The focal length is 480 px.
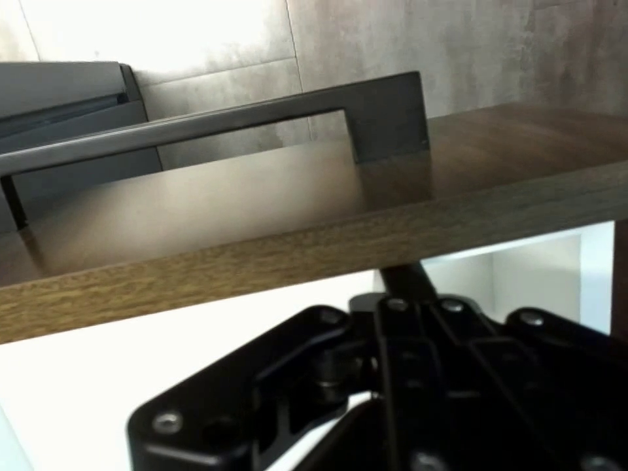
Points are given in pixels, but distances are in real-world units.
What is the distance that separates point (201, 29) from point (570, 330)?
891 mm

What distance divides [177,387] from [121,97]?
81.9 cm

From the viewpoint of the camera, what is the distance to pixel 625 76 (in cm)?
96.8

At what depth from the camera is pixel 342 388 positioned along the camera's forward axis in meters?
0.125

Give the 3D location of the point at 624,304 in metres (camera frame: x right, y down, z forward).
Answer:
(0.279, 0.062, 0.436)

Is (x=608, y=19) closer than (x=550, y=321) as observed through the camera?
No

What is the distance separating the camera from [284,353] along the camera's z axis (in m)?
0.106

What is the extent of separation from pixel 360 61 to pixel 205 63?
0.956 feet

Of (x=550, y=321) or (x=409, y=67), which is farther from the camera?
(x=409, y=67)

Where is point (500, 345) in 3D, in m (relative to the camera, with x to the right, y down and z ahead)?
(0.040, 0.024, 0.103)

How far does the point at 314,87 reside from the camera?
0.920 meters

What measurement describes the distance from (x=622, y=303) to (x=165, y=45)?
2.662ft

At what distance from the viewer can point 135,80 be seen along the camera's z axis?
889mm

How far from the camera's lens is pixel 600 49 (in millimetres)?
944

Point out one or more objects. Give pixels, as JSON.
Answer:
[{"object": "handle", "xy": [179, 130]}]

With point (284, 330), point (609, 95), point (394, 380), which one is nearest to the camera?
point (394, 380)

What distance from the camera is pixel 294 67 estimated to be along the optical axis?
2.969 feet

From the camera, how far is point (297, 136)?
948 millimetres
